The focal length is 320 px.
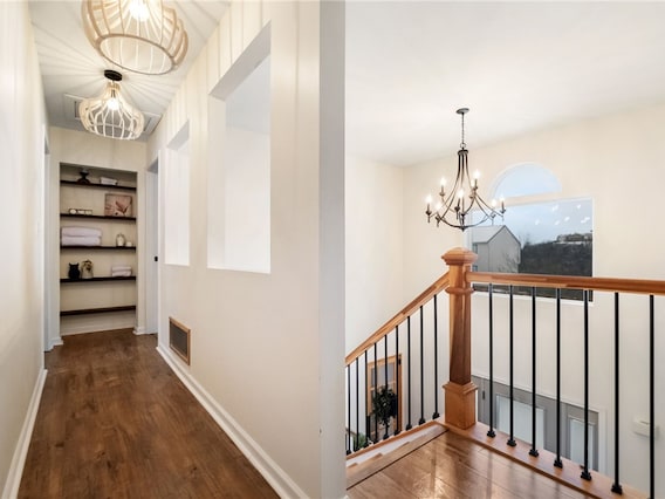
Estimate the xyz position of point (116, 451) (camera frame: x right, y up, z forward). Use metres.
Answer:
(-1.19, -1.11, 1.79)

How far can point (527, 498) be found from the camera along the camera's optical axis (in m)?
1.45

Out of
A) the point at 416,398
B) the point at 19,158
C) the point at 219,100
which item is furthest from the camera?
the point at 416,398

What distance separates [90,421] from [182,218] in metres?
1.91

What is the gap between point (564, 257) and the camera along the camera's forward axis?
3.90m

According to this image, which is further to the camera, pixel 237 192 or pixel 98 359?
pixel 237 192

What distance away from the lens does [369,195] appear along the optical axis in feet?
17.3

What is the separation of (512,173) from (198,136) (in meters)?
3.97

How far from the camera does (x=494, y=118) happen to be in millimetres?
3586

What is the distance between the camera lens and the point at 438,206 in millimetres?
5126

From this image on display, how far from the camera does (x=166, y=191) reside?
338cm

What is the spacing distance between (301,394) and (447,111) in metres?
3.23

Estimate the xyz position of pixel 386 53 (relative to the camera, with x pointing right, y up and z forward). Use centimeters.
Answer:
(42, 150, 245)

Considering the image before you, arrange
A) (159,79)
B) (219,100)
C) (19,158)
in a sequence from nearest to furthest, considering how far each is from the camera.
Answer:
(19,158) < (219,100) < (159,79)

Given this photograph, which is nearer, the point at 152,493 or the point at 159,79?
the point at 152,493

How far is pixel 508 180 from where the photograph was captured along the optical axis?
441cm

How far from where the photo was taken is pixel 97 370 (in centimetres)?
299

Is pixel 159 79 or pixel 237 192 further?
pixel 237 192

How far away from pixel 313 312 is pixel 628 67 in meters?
3.26

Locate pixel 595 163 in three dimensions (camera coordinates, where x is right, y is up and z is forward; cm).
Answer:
(294, 96, 354)

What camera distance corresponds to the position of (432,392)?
16.8 ft

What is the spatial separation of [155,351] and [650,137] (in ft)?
18.5

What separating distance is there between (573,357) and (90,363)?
518cm
